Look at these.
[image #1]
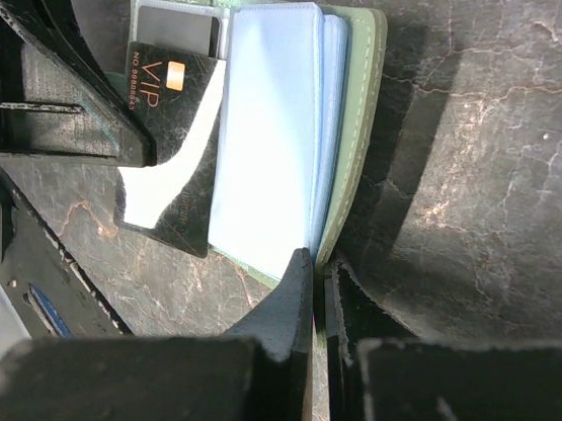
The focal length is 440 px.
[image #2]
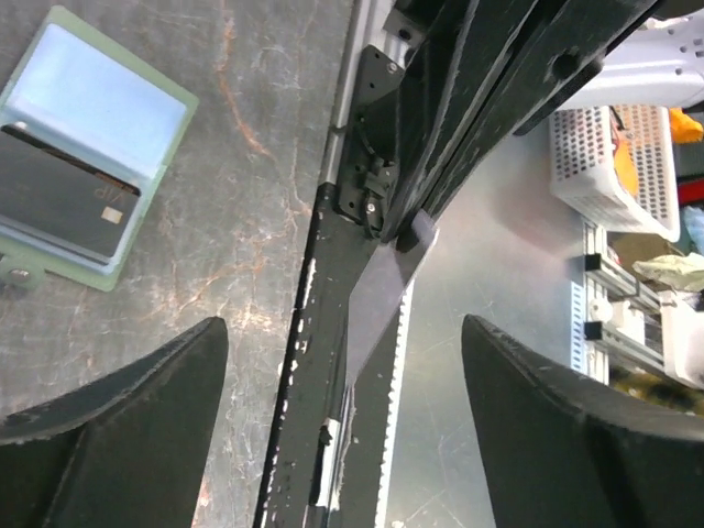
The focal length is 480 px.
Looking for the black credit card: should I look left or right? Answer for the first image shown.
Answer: left
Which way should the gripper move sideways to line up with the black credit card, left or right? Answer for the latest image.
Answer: left
